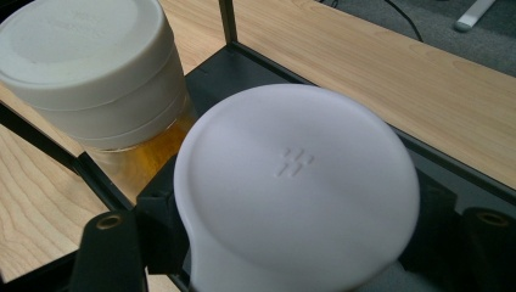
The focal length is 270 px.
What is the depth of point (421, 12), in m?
1.354
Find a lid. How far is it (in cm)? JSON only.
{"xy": [84, 48], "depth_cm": 8.1}
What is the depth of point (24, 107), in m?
0.276
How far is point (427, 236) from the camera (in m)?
0.074
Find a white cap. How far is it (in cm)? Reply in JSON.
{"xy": [296, 187], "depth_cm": 5.7}
